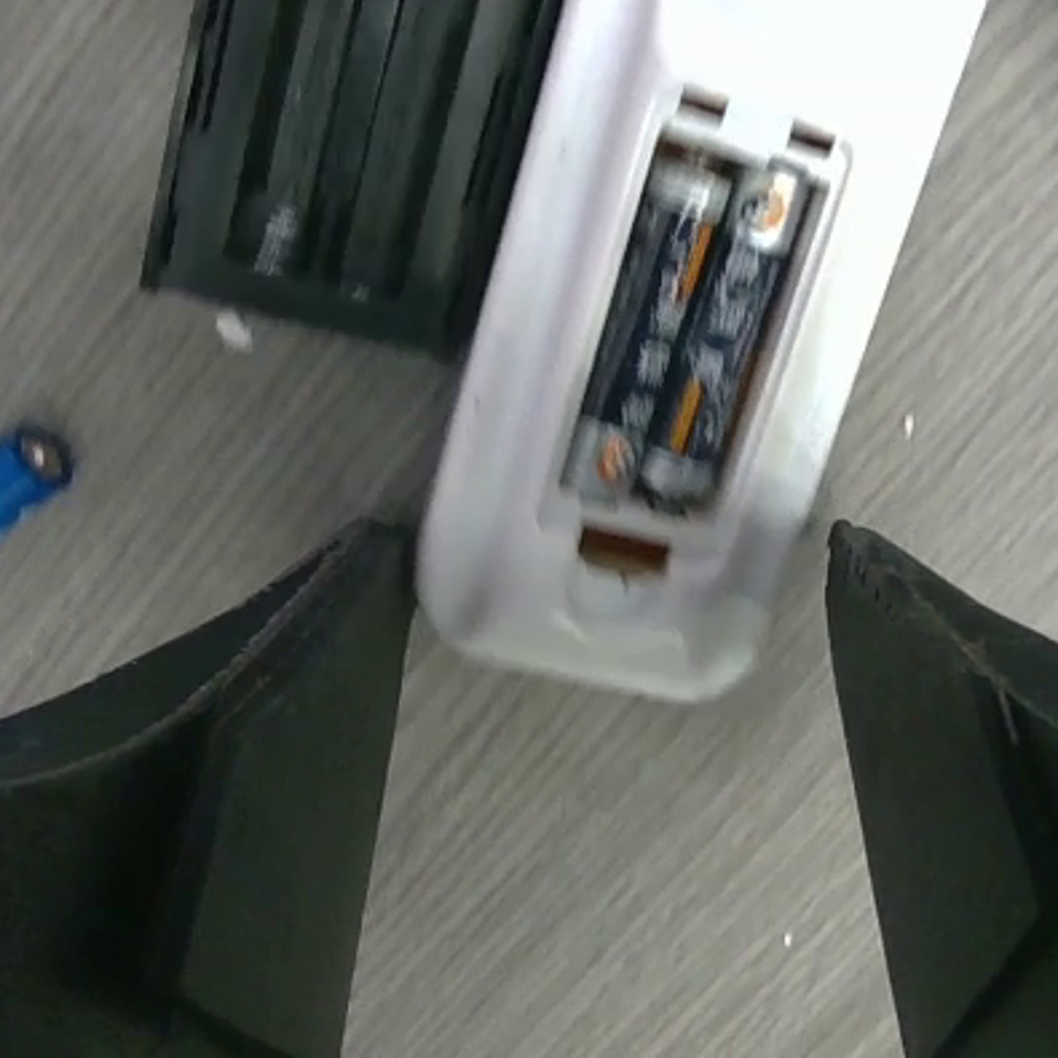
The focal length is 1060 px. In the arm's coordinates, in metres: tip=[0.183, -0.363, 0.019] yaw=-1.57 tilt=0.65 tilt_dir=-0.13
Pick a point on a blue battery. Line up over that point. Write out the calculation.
Blue battery: at (25, 470)
Spot straight below the gripper: (619, 549)
Error right in the image ≈ -0.078 m
Error up in the image ≈ 0.015 m
Image right, in the arm's axes = (cos(yaw), sin(yaw)) = (cos(-1.57), sin(-1.57)) = (0.001, -1.000)
Image up, in the arm's axes = (-sin(yaw), cos(yaw)) = (1.000, 0.001)
Move = error right * image right + error up * image up = -0.078 * (0.001, -1.000) + 0.015 * (1.000, 0.001) = (0.015, 0.078) m
Goal = tip + move = (0.183, -0.363) + (0.015, 0.078) = (0.198, -0.285) m
Length of the move = sqrt(0.015^2 + 0.078^2) = 0.079 m
Lined up already (within 0.02 m)? 0.079 >= 0.02, so no
